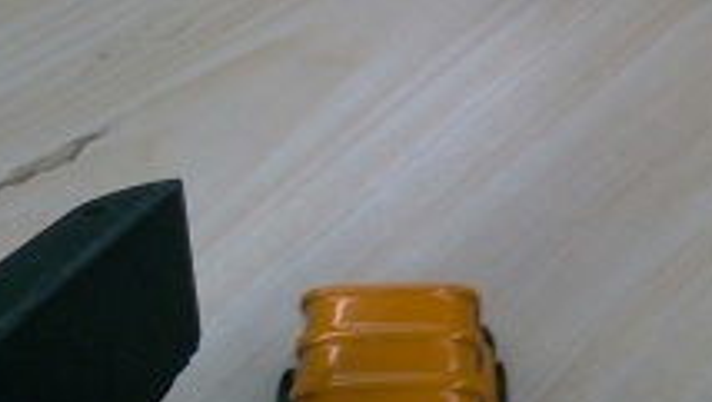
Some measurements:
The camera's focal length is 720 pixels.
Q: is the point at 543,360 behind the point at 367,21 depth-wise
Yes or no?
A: No.
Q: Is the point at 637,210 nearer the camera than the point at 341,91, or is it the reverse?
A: The point at 637,210.
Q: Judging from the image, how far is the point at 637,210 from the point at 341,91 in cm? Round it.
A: 8 centimeters.
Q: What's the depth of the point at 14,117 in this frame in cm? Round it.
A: 20 centimeters.
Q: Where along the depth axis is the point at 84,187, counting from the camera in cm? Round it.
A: 18 centimeters.
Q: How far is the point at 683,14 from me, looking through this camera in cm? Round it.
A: 19 centimeters.
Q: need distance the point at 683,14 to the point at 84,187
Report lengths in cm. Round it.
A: 16 centimeters.
